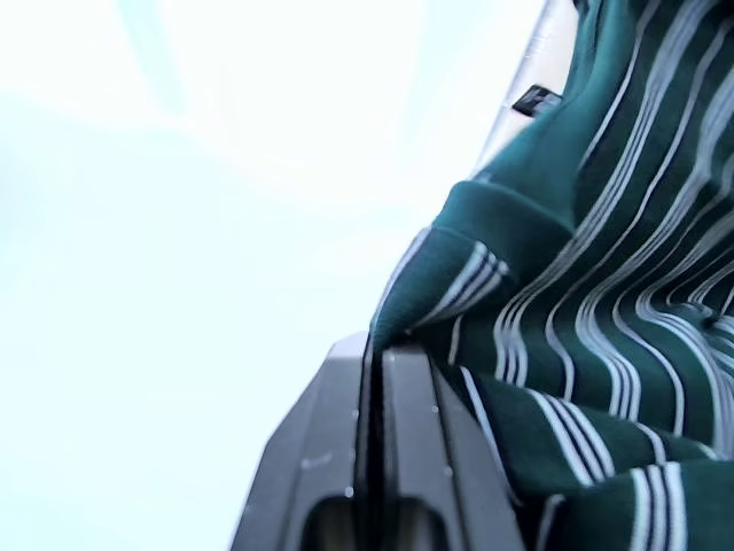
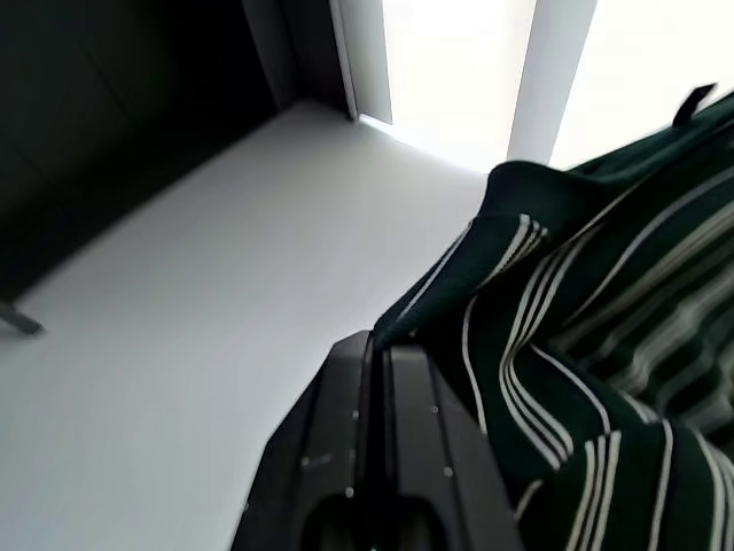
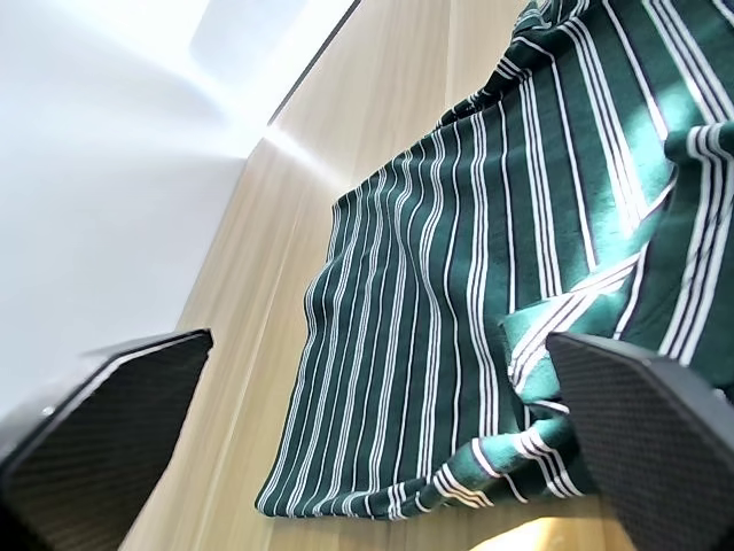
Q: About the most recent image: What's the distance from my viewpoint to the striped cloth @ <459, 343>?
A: The camera is 0.181m from the striped cloth @ <459, 343>.
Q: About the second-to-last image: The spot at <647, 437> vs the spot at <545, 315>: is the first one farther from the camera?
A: no
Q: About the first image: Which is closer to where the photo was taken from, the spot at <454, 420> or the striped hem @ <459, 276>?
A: The spot at <454, 420>, I think.
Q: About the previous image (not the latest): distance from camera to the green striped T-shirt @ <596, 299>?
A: That's 0.125m.
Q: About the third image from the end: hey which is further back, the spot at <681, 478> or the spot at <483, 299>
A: The spot at <483, 299> is further.
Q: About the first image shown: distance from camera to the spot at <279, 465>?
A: It's about 0.056m away.
